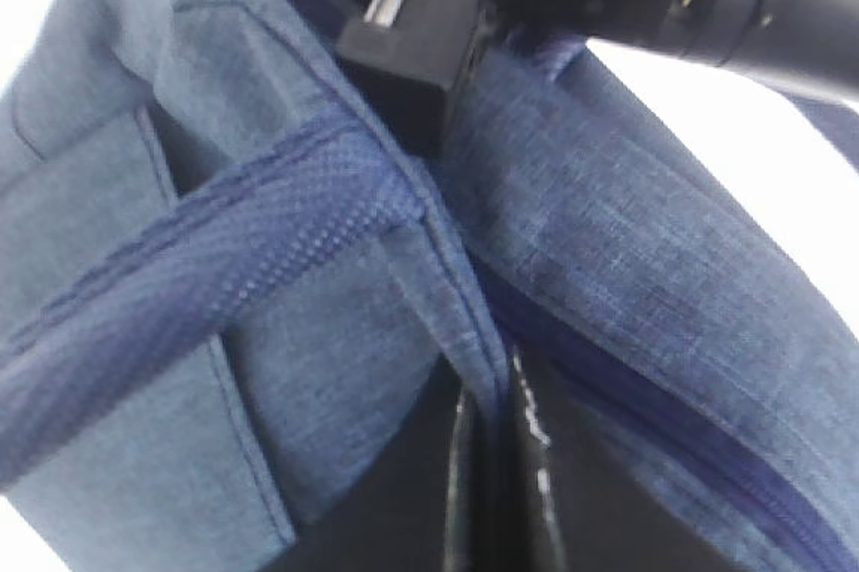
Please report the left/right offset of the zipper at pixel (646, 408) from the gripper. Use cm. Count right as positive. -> 2.4
